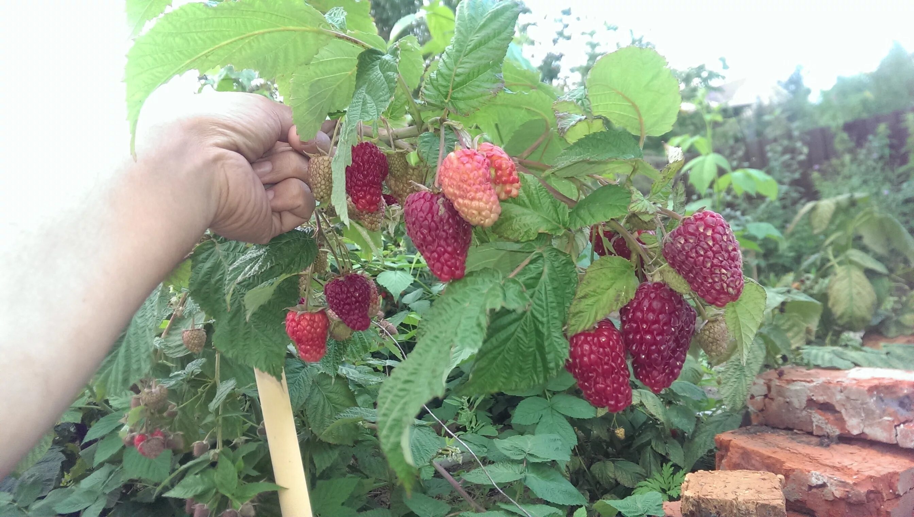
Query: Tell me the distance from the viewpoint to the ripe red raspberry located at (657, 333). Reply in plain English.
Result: The depth of the ripe red raspberry located at (657, 333) is 24.0 centimetres.
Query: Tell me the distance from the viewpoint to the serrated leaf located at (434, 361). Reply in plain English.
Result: The depth of the serrated leaf located at (434, 361) is 19.6 centimetres.
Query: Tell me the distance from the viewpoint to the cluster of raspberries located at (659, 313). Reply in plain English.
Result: The depth of the cluster of raspberries located at (659, 313) is 23.7 centimetres.
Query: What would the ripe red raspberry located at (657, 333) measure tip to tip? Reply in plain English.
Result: The overall length of the ripe red raspberry located at (657, 333) works out to 4.1 centimetres.
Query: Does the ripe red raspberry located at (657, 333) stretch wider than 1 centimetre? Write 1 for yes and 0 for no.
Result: 1
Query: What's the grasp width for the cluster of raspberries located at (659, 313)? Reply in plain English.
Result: The cluster of raspberries located at (659, 313) measures 6.3 centimetres across.
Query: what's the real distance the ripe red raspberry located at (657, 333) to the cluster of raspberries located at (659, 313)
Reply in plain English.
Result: The real-world distance between the ripe red raspberry located at (657, 333) and the cluster of raspberries located at (659, 313) is approximately 0.8 centimetres.
